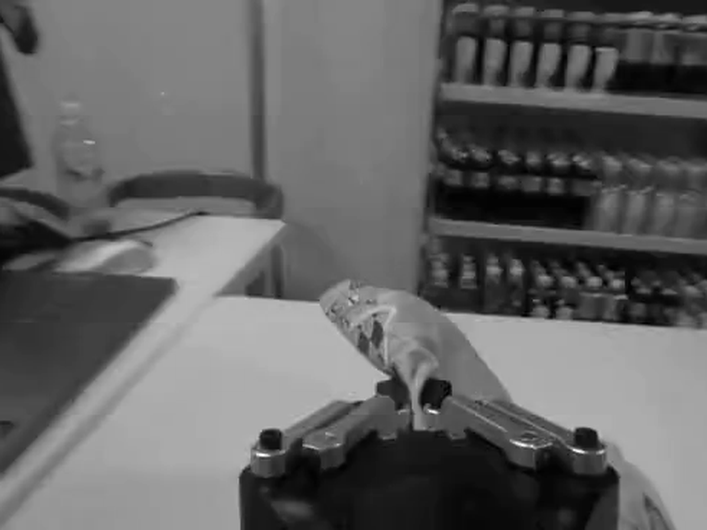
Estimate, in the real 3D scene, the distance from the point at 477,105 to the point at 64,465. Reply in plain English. In the real scene, the point at 477,105 and the point at 64,465 are separated by 1.473 m, point to point.
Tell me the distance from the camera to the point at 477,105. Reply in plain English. The photo places the point at 477,105 at a depth of 1.523 m.
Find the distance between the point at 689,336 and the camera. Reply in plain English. From where the picture was taken, the point at 689,336 is about 0.576 m away.
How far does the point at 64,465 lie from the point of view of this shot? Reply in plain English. The point at 64,465 has a depth from the camera of 0.361 m.
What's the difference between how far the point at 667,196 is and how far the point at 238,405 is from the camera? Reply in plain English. Behind the point at 238,405, at a greater camera distance, sits the point at 667,196, by 0.815 m.
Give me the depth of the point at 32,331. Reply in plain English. Measured from the camera, the point at 32,331 is 0.526 m away.
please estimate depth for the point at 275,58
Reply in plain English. Seen from the camera, the point at 275,58 lies at a depth of 1.782 m.
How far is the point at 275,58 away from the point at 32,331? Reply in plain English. The real-world distance between the point at 275,58 and the point at 32,331 is approximately 1.509 m.
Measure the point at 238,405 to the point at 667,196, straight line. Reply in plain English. The point at 238,405 and the point at 667,196 are 1.303 m apart.
